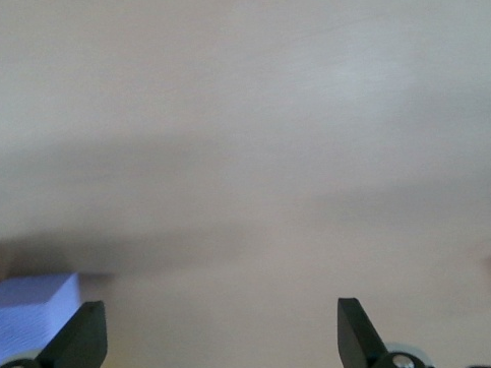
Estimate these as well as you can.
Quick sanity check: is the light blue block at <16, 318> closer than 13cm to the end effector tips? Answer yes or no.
No
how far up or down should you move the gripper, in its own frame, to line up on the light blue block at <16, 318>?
Down by 6.5cm
